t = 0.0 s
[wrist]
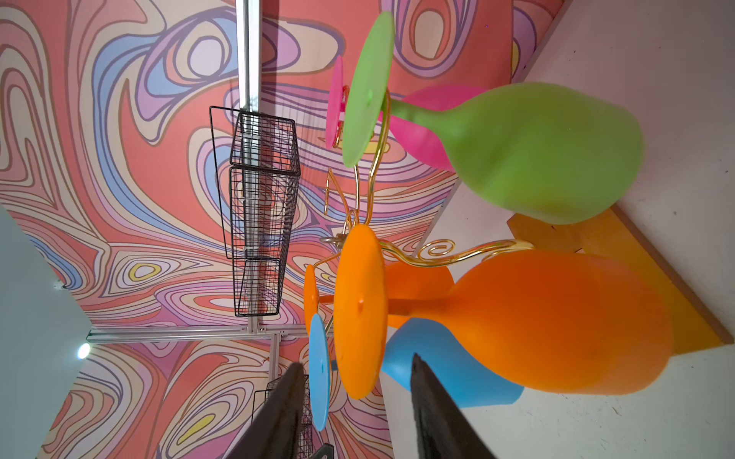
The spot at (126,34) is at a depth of 37.3 cm.
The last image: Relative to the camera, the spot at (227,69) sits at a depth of 41.8 cm.
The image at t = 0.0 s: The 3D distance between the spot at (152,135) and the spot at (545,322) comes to 61.8 cm.
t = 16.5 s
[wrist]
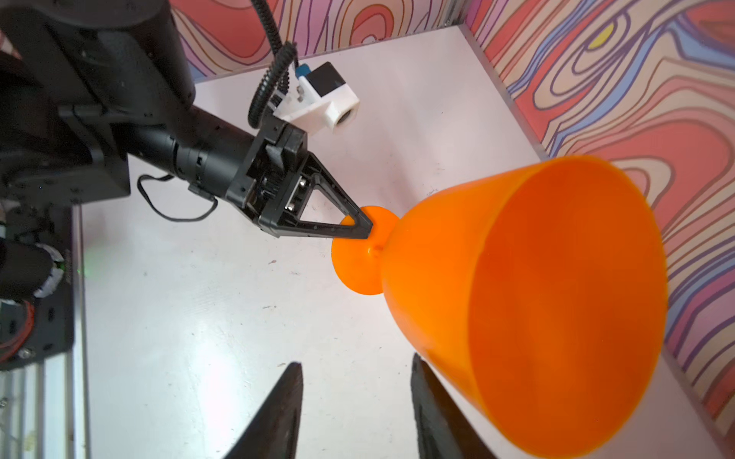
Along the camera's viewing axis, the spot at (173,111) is 16.4 cm out.
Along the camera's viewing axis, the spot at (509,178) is 7.4 cm out.
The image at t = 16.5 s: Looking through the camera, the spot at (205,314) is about 33.1 cm away.
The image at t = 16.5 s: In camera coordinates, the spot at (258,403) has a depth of 30.5 cm.
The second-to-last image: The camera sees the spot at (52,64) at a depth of 38.9 cm.
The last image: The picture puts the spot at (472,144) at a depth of 44.2 cm.
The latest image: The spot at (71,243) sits 34.5 cm from the camera.
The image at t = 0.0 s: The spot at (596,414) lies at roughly 30.8 cm from the camera.
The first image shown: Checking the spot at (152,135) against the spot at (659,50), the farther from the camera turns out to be the spot at (152,135).
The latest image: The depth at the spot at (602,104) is 37.5 cm.
